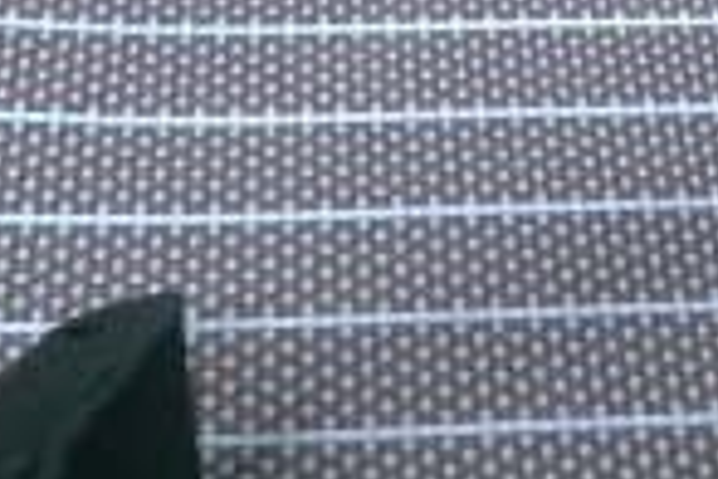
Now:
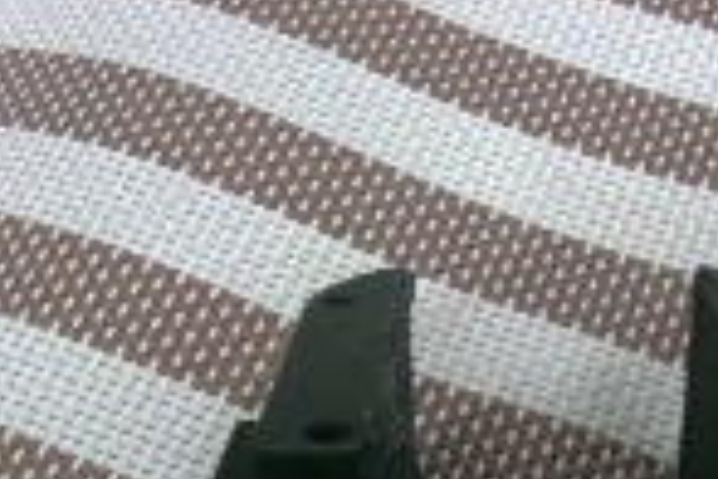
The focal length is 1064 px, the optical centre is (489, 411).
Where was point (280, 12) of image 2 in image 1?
out of view
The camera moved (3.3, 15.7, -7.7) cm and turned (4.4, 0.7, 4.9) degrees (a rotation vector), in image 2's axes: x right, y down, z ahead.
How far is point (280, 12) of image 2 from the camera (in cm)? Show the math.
In image 1: out of view, so can't triangulate
Estimated depth ≈ 14.3 cm
